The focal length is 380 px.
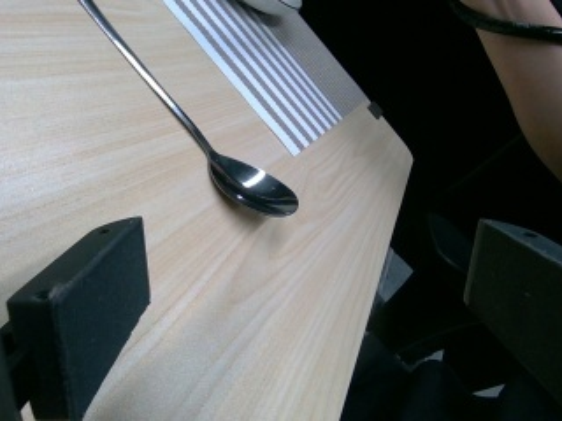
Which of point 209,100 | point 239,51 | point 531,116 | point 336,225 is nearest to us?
point 209,100

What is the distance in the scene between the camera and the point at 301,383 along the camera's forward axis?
15.8 cm

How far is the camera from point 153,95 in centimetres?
19.3

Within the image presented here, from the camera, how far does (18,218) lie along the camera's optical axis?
0.374ft

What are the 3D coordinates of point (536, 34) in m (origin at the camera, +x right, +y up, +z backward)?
(0.221, 0.153, -0.331)

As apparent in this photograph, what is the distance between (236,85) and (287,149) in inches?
2.27

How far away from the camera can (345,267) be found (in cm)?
23.3

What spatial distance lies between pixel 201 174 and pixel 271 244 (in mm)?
50

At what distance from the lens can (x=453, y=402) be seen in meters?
0.299

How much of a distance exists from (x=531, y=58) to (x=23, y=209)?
400 mm

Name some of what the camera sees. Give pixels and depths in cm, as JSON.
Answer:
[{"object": "spoon", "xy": [253, 185], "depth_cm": 18.9}]

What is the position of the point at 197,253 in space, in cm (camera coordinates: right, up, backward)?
(-3.5, -1.8, -15.7)

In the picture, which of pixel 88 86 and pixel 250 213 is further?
pixel 250 213

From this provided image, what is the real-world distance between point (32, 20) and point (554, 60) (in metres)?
0.389

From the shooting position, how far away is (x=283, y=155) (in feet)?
0.843

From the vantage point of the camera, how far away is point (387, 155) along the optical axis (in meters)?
0.437

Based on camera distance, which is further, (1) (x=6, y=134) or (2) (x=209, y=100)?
(2) (x=209, y=100)

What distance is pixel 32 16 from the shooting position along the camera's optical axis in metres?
0.163
